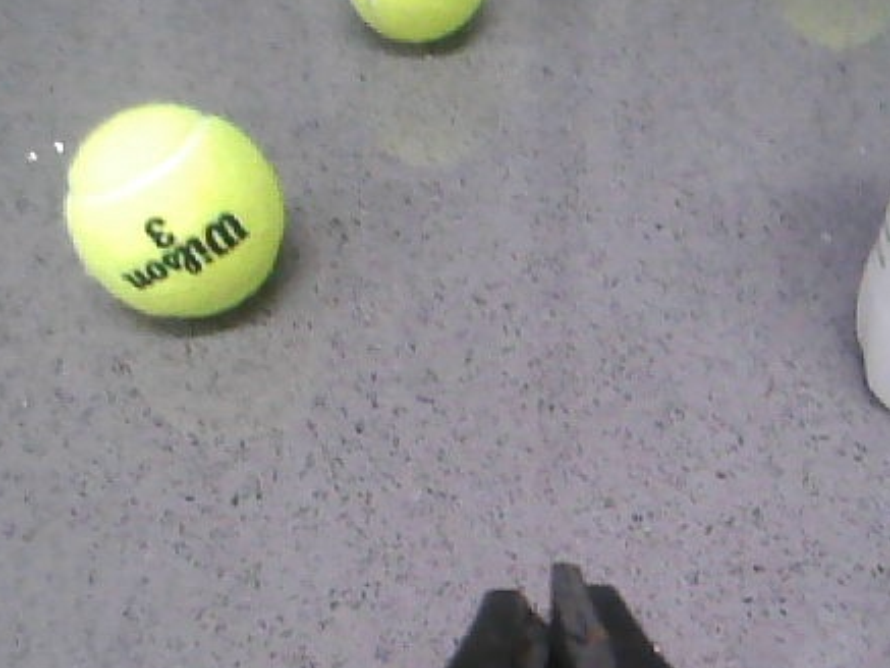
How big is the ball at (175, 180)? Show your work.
Real size ≈ 6.7 cm
Edge pixels: (175, 104), (175, 316)
Apparent size = 316 − 104 = 212 px
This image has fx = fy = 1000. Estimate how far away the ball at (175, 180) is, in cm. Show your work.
Depth = focal length × real size ÷ apparent size = 1000 × 6.7 ÷ 212 = 31.6 cm
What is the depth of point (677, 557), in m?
0.291
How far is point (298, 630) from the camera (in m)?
0.277
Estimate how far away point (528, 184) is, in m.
0.402
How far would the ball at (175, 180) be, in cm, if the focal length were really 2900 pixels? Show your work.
Depth = focal length × real size ÷ apparent size = 2900 × 6.7 ÷ 212 = 91.7 cm
